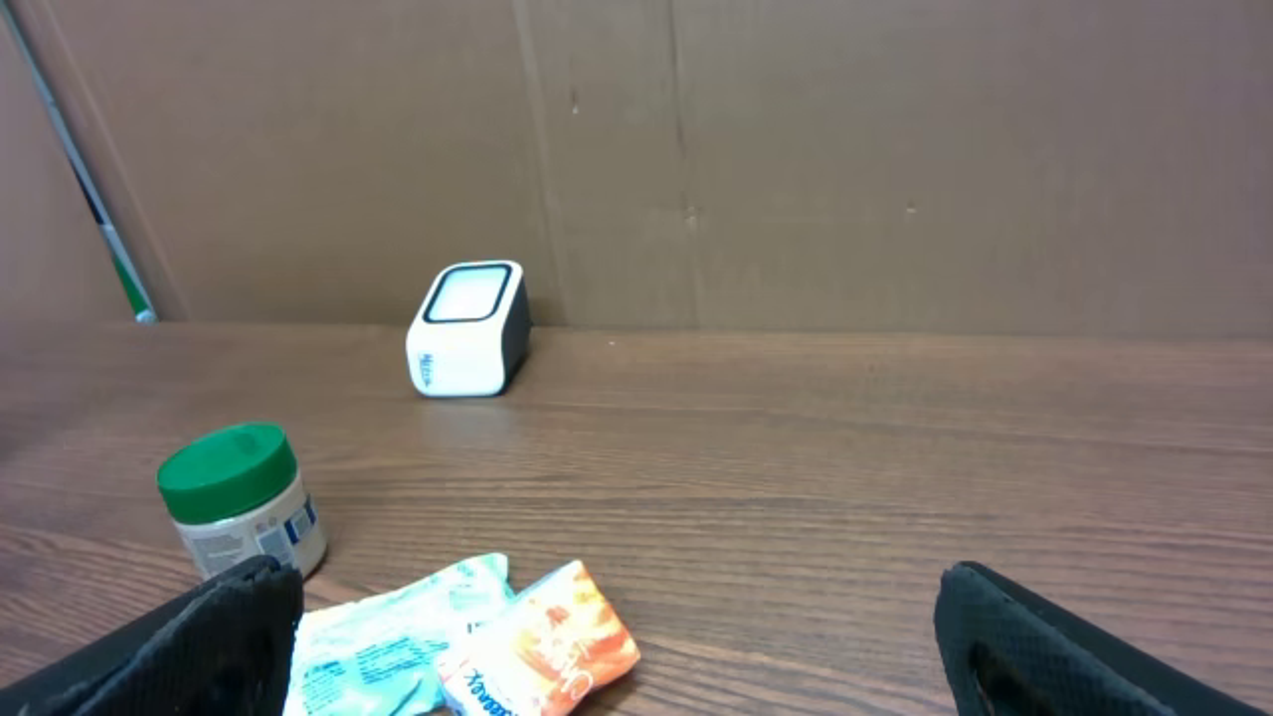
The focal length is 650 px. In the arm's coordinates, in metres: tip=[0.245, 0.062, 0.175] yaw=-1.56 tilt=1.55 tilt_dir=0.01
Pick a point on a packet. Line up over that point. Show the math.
Packet: pixel (553, 647)
Where the gripper would land: below the image
Offset right in the image ≈ -0.052 m
Offset up in the image ≈ 0.123 m
Image right, in the arm's axes = (cos(yaw), sin(yaw)) = (cos(-1.56), sin(-1.56)) = (0.011, -1.000)
Image up, in the arm's axes = (-sin(yaw), cos(yaw)) = (1.000, 0.011)
Move = offset right * image right + offset up * image up = -0.052 * (0.011, -1.000) + 0.123 * (1.000, 0.011) = (0.122, 0.053) m
New position = tip + move = (0.245, 0.062) + (0.122, 0.053) = (0.367, 0.115) m
Distance to move = sqrt(0.122^2 + 0.053^2) = 0.133 m
Lined up to begin with (within 0.02 m)? 0.133 >= 0.02, so no
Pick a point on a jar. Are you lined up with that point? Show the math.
Jar: pixel (231, 488)
Where the gripper would land: below the image
Offset right in the image ≈ -0.227 m
Offset up in the image ≈ 0.201 m
Image right, in the arm's axes = (cos(yaw), sin(yaw)) = (cos(-1.56), sin(-1.56)) = (0.011, -1.000)
Image up, in the arm's axes = (-sin(yaw), cos(yaw)) = (1.000, 0.011)
Move = offset right * image right + offset up * image up = -0.227 * (0.011, -1.000) + 0.201 * (1.000, 0.011) = (0.199, 0.229) m
New position = tip + move = (0.245, 0.062) + (0.199, 0.229) = (0.444, 0.291) m
Distance to move = sqrt(0.199^2 + 0.229^2) = 0.303 m
Lined up (within 0.02 m)? 0.303 >= 0.02, so no
